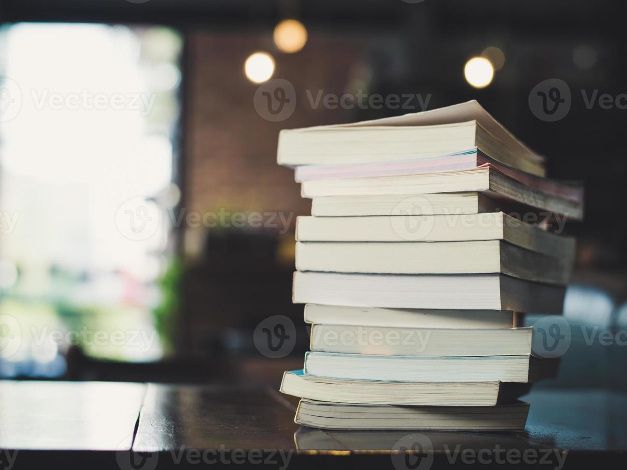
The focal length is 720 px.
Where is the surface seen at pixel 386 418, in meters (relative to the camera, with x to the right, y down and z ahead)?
(0.08, 0.19, 0.76)

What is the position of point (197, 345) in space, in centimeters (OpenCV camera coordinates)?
(-90, 86, 564)

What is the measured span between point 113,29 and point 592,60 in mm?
4122

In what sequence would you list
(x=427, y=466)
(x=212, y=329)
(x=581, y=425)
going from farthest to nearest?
(x=212, y=329) > (x=581, y=425) > (x=427, y=466)

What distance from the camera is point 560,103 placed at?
5864 millimetres

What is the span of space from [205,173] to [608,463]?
571cm

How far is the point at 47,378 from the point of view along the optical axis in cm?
287

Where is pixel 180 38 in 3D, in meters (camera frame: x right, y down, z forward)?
(-1.14, -1.68, 6.20)

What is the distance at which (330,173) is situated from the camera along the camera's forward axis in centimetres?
81

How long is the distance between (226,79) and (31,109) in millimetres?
1622

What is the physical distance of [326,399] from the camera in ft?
2.49

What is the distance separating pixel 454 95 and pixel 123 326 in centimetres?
321

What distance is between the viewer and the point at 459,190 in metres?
0.75

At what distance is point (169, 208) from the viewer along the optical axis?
6193 millimetres

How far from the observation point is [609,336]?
1.50 m

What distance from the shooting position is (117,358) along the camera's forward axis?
7.87 ft

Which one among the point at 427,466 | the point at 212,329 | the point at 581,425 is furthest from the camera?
the point at 212,329

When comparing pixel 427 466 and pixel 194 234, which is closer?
pixel 427 466

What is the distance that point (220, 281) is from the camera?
570 centimetres

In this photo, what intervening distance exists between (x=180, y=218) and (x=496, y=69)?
2959mm

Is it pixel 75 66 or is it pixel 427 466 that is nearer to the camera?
pixel 427 466

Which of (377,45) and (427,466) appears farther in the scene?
(377,45)

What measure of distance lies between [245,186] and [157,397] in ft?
17.1
